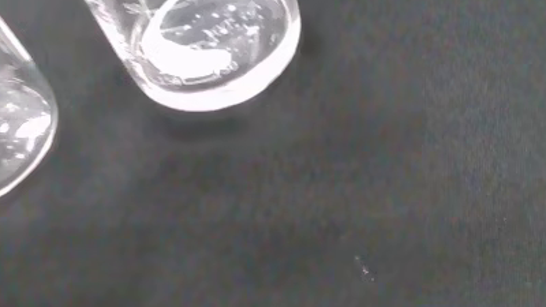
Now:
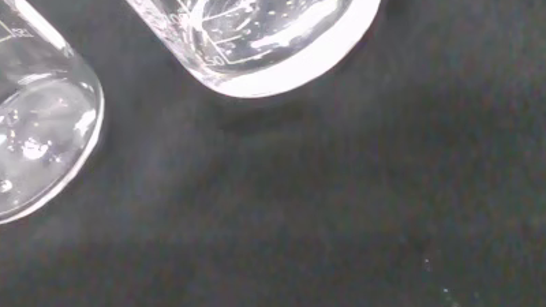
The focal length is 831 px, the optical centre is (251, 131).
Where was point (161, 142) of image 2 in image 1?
[113, 144]
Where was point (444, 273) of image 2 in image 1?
[354, 247]
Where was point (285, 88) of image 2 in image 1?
[222, 106]
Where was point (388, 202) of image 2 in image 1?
[310, 195]
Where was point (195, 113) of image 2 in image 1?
[143, 122]
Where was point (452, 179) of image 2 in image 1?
[357, 179]
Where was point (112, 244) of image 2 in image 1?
[75, 226]
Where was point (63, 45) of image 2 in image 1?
[23, 57]
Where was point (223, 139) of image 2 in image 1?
[169, 144]
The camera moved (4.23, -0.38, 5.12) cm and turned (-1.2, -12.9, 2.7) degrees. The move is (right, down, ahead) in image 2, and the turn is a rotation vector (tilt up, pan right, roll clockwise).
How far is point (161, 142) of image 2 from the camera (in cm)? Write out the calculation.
Match in image 1: (113, 144)
Lens distortion: small
Corrected for the turn = (113, 144) rotated by (1.2, 12.9, -2.7) degrees = (302, 128)
Disparity in x = 302 - 161 = 141 px
Pixels from centre = 302 - 251 = 51 px
Depth = (focal length * move right - pixels from centre * move ahead) / disparity = (831 * 4.23 - 51 * 5.12) / 141 = (3515.13 - 261.12) / 141 = 3254.01 / 141 = 23.1 cm
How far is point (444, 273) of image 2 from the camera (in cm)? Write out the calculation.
Match in image 1: (354, 247)
Lens distortion: small
Corrected for the turn = (354, 247) rotated by (1.2, 12.9, -2.7) degrees = (558, 225)
Disparity in x = 558 - 444 = 114 px
Pixels from centre = 558 - 251 = 307 px
Depth = (focal length * move right - pixels from centre * move ahead) / disparity = (831 * 4.23 - 307 * 5.12) / 114 = (3515.13 - 1571.84) / 114 = 1943.29 / 114 = 17.0 cm
